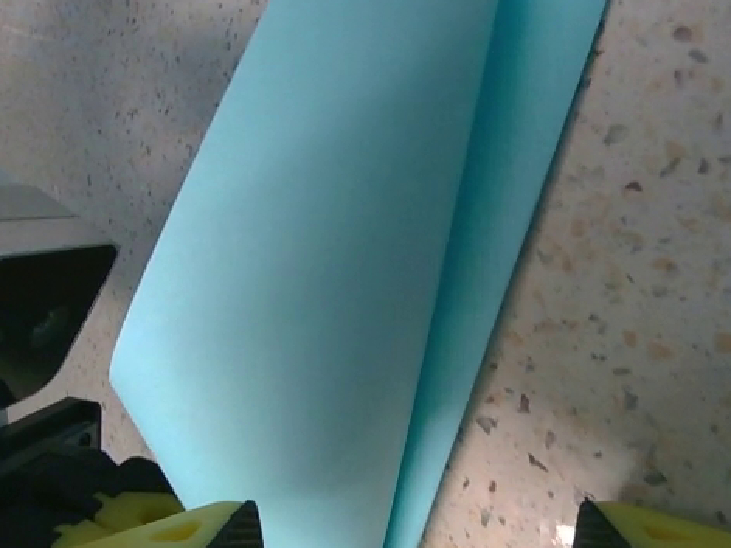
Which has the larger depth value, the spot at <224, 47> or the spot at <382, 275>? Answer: spot at <224, 47>
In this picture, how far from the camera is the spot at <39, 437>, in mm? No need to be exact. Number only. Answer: 168
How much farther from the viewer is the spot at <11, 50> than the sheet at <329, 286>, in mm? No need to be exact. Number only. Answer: 267
